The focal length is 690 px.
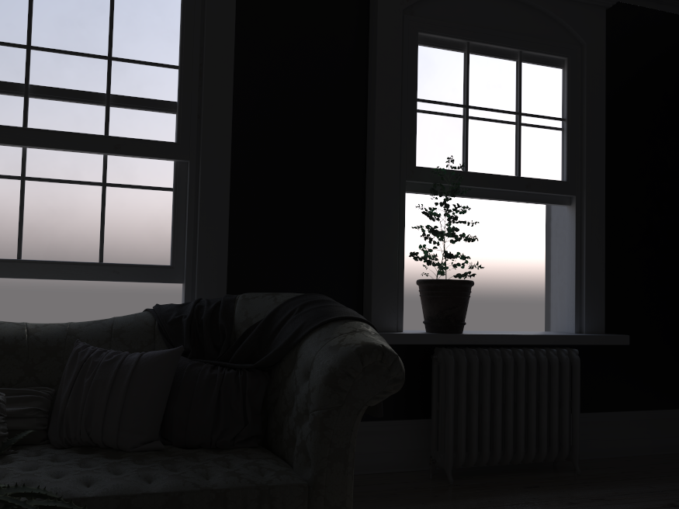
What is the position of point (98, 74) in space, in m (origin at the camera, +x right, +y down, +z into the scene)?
(-1.37, -1.02, 3.88)

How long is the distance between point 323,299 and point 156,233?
1306mm

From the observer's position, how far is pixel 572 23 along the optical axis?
16.6 feet

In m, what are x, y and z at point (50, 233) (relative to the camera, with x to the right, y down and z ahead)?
(-1.61, -0.12, 3.79)

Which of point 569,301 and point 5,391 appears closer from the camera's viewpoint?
point 5,391

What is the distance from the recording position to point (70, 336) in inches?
128

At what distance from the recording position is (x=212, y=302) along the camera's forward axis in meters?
3.50

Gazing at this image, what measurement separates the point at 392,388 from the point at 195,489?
0.83 meters

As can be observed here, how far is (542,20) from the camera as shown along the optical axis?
5013 millimetres

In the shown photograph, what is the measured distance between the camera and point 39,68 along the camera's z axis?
12.4ft

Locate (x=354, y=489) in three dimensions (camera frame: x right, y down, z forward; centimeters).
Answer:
(9, 138, 401)

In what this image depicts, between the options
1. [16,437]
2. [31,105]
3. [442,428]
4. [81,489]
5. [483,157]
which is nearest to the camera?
[16,437]

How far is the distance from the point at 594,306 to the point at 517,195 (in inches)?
38.4

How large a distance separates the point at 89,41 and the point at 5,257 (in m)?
1.30

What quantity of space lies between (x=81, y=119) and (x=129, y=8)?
716 mm

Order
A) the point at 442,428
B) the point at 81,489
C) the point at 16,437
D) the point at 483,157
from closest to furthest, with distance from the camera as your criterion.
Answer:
the point at 16,437, the point at 81,489, the point at 442,428, the point at 483,157

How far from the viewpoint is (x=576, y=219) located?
5.01m

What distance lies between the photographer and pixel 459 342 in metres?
4.39

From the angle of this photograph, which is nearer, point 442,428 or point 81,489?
point 81,489

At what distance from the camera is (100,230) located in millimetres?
3879

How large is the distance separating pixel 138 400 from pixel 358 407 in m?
0.96

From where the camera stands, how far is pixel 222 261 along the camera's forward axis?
402 cm

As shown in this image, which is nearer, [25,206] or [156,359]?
[156,359]
